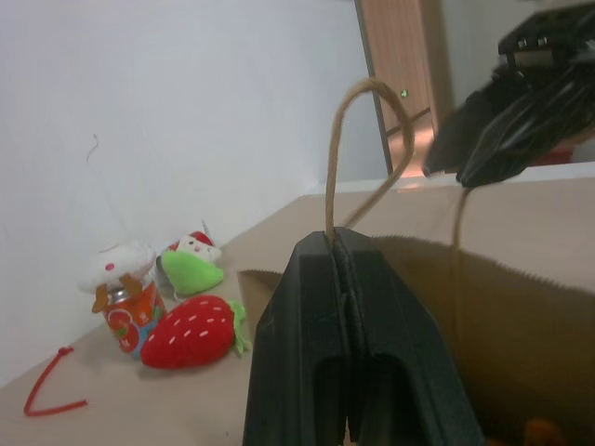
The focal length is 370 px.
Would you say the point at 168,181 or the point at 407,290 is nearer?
the point at 407,290

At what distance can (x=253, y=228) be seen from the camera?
0.820 m

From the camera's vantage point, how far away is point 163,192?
2.195ft

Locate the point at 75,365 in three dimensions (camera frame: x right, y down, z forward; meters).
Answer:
(-0.298, 0.192, 0.486)

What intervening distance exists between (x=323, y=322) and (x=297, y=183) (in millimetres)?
896

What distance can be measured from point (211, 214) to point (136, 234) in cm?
16.0

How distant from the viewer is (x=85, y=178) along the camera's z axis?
0.571 m

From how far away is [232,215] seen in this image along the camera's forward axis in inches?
30.95

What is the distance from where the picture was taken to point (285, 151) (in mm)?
919

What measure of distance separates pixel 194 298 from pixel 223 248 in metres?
0.319

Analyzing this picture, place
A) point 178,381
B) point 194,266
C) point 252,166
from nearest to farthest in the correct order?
point 178,381 < point 194,266 < point 252,166

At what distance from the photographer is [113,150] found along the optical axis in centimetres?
60.9

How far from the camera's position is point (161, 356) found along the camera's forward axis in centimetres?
38.3

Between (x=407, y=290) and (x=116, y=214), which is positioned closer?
(x=407, y=290)

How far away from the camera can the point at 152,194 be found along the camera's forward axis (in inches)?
25.73

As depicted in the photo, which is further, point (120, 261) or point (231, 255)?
point (231, 255)

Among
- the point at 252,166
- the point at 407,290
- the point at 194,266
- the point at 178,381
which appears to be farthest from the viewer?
the point at 252,166

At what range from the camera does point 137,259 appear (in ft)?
1.395

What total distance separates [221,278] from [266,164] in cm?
36.3

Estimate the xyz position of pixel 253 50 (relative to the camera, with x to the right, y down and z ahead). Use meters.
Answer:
(-0.105, -0.399, 0.850)

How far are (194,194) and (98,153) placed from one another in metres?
0.186

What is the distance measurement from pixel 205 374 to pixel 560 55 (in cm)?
39.0

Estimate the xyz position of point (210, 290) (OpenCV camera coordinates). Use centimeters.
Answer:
(-13.7, 10.6, 57.3)
